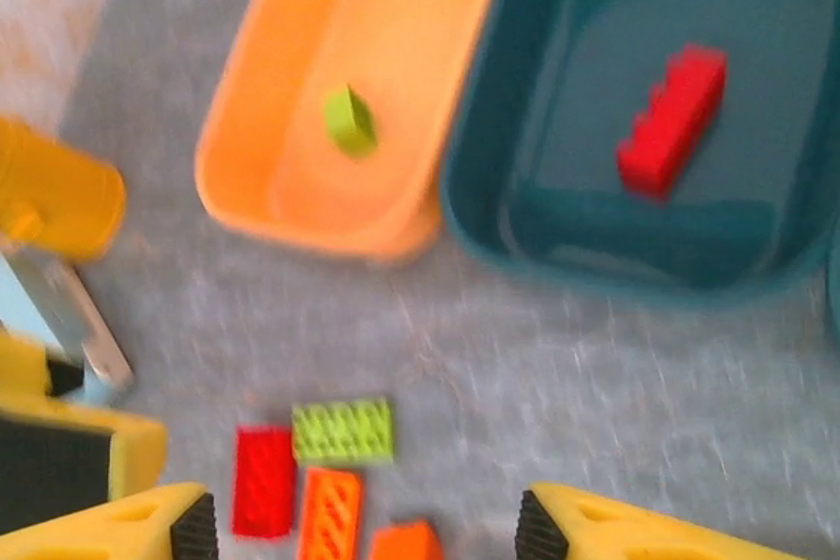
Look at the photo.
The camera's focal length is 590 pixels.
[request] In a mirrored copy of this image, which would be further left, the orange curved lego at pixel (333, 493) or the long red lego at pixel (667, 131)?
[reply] the long red lego
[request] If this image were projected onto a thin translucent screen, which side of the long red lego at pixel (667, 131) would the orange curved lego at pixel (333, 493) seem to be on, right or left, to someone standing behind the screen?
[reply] right
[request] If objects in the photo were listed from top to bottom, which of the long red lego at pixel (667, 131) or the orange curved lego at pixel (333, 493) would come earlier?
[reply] the long red lego
